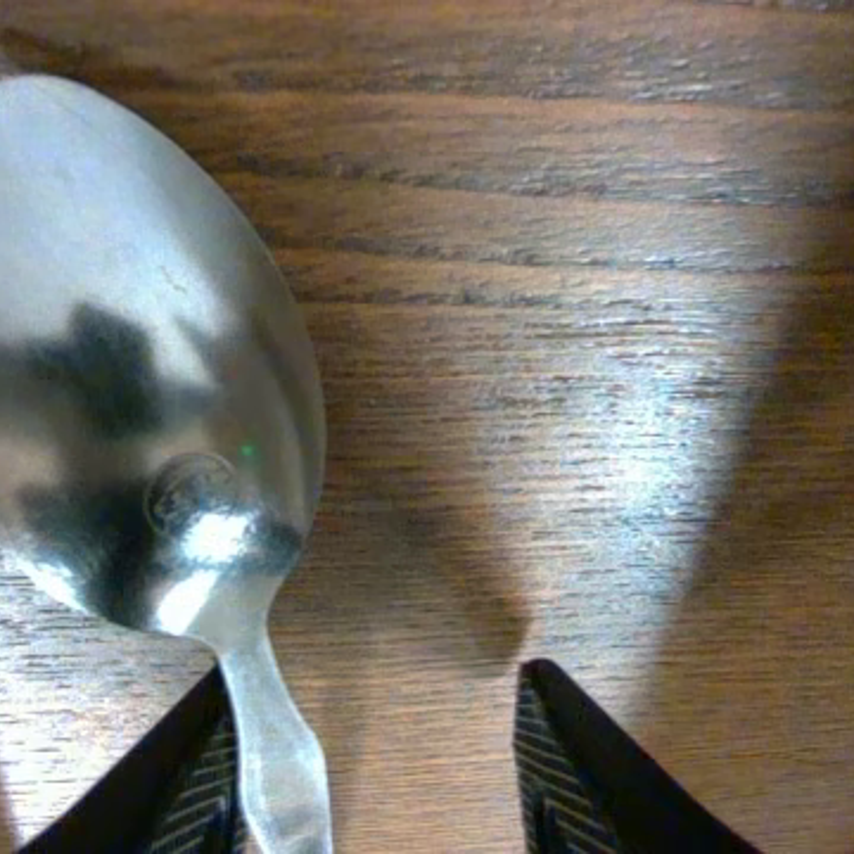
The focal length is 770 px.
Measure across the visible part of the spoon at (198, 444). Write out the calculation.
Real span ≈ 3.2 cm
Endpoints: (10, 552), (317, 377)
Span in the image = √((317 - 10)² + (552 - 377)²) = 353 px
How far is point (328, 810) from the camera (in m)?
0.116
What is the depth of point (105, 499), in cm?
6.6
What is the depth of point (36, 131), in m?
0.054
